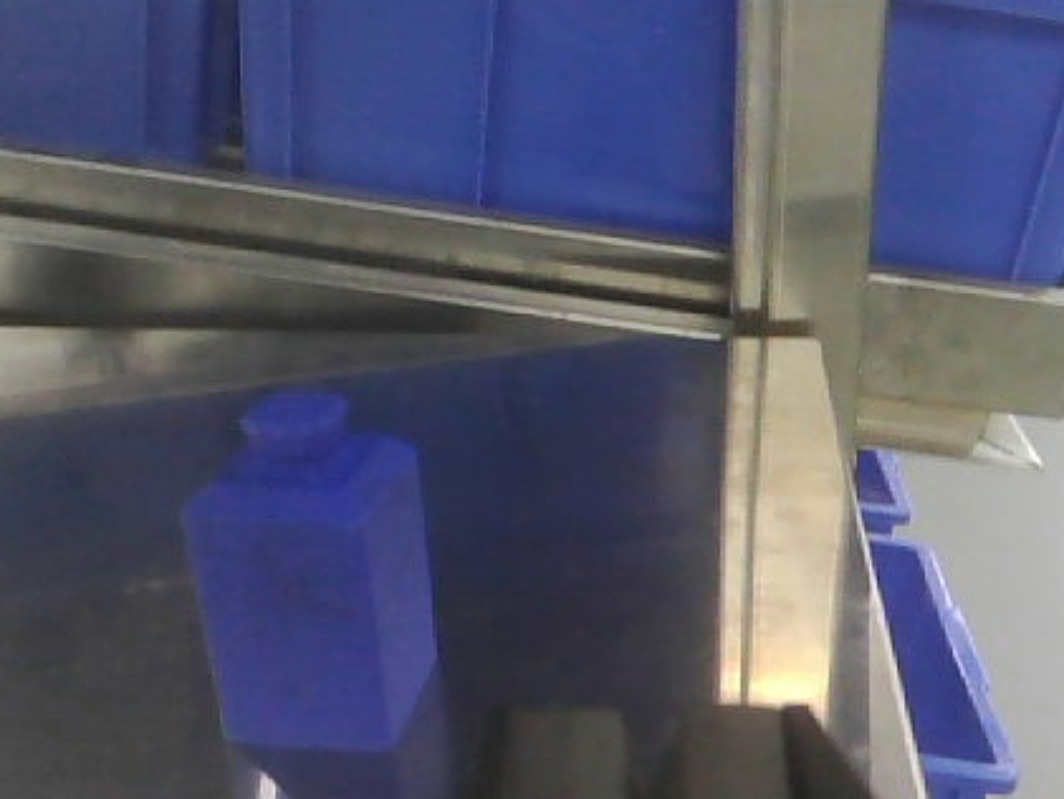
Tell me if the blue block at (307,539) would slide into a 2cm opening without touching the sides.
no

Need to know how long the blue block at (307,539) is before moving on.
9.1cm end to end.

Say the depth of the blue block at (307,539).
29.3cm or so.

